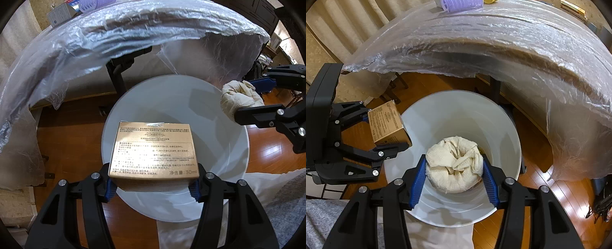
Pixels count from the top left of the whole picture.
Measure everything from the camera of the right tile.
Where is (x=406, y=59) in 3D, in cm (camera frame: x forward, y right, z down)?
(12.9, -6.4, -8.1)

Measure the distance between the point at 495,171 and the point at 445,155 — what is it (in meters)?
0.05

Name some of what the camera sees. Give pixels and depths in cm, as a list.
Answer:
- crumpled paper towel [454,166]: 10.6 cm

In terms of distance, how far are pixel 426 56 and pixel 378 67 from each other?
92 millimetres

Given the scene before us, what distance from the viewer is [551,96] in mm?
84

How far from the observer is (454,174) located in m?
0.11

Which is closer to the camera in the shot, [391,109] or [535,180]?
[391,109]

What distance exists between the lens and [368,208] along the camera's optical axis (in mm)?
47

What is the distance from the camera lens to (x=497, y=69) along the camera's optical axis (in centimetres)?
9.9

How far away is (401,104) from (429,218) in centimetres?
112.2

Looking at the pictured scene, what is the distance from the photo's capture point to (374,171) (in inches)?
4.46

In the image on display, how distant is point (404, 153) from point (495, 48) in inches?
10.77

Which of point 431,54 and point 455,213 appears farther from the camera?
point 455,213

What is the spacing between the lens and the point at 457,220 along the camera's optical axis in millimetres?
180

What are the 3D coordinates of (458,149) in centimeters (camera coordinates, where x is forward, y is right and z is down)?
(12.0, -0.1, 2.5)

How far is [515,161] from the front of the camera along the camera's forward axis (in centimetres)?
19.8

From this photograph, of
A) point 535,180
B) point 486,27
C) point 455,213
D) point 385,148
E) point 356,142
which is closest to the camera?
point 486,27

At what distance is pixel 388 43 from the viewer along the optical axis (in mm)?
160
